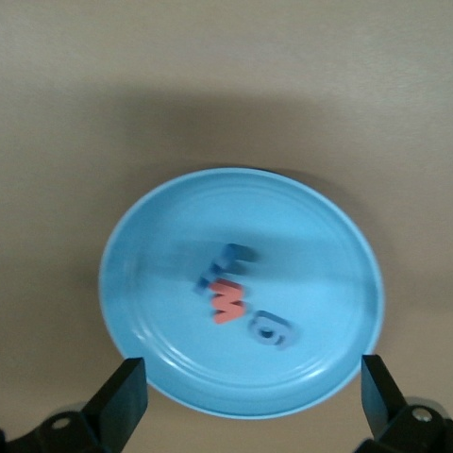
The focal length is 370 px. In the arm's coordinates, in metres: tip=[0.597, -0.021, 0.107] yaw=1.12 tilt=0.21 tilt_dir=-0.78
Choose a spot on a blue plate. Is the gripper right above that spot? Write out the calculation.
Blue plate: pixel (302, 276)
Where the gripper would land: (272, 264)
Error right in the image ≈ 0.022 m
Error up in the image ≈ -0.008 m
Image right, in the arm's axes = (cos(yaw), sin(yaw)) = (cos(1.12), sin(1.12)) = (0.436, 0.900)
Image up, in the arm's axes = (-sin(yaw), cos(yaw)) = (-0.900, 0.436)
Move = error right × image right + error up × image up = 0.022 × (0.436, 0.900) + (-0.008) × (-0.900, 0.436) = (0.017, 0.016) m
Target = tip + move = (0.597, -0.021) + (0.017, 0.016) = (0.614, -0.005) m
Length of the move = √(0.017² + 0.016²) = 0.023 m
Lined up (within 0.02 m)? 0.023 ≥ 0.02, so no
